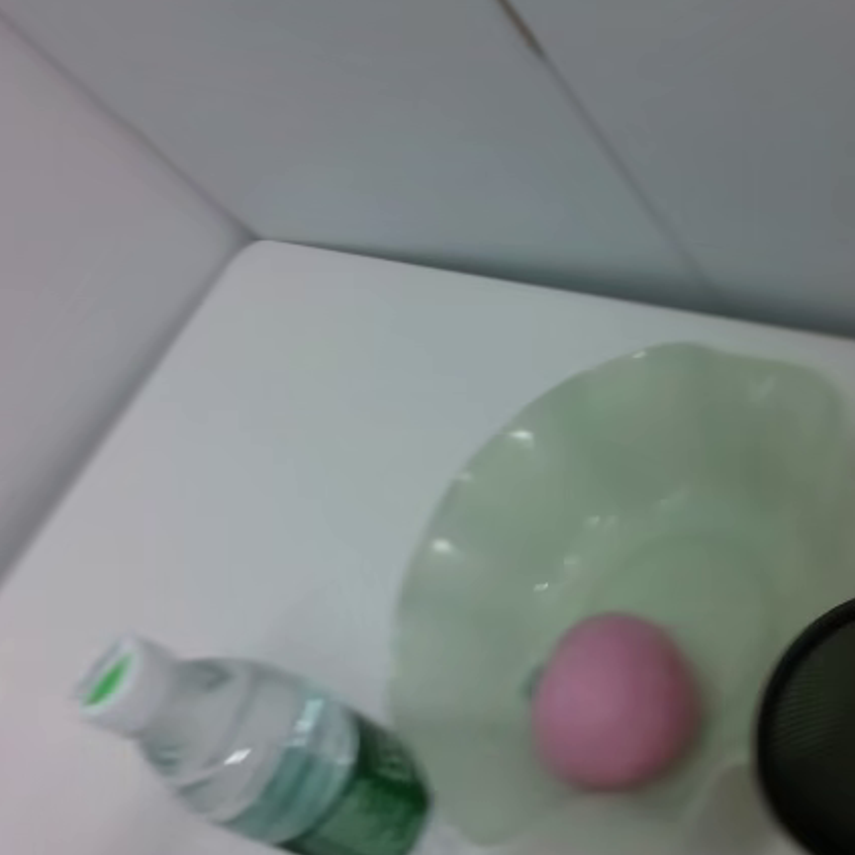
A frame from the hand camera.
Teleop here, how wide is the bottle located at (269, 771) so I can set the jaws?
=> 2.3 inches
